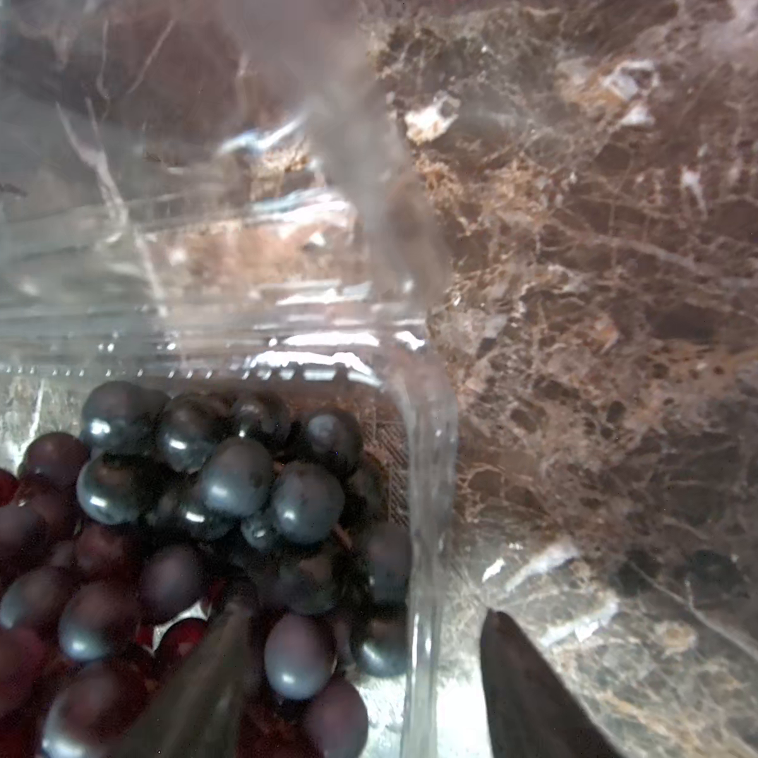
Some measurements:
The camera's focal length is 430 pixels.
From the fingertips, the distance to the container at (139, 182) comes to 8 inches.
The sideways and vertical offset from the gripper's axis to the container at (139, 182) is 4 inches to the left and 3 inches up.
